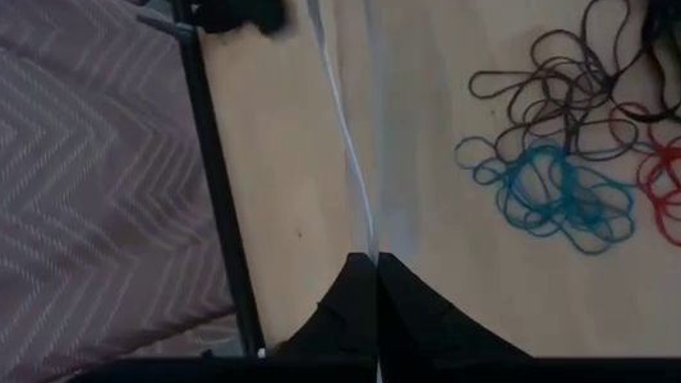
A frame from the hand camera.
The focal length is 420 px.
Comparing point (5, 245) and point (231, 250), the smaller distance from the camera belongs to point (231, 250).
Point (492, 128) is at a depth of 37 centimeters.
The estimated depth of point (446, 295) from the camera is 39 centimeters.
From where the picture was taken, point (156, 64) is about 126 centimeters away.
As the crow flies, point (446, 295) to point (231, 250) is 27 centimeters.
